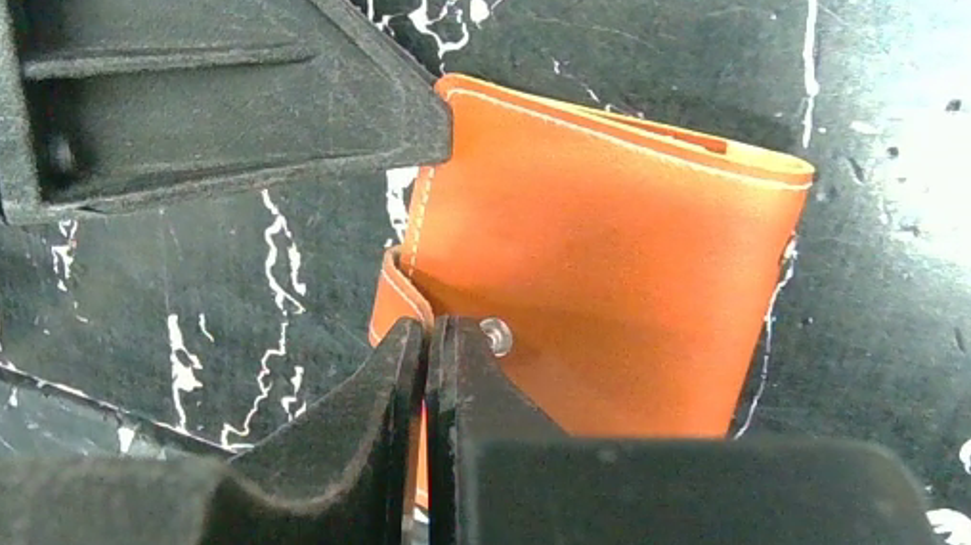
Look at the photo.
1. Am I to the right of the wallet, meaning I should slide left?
No
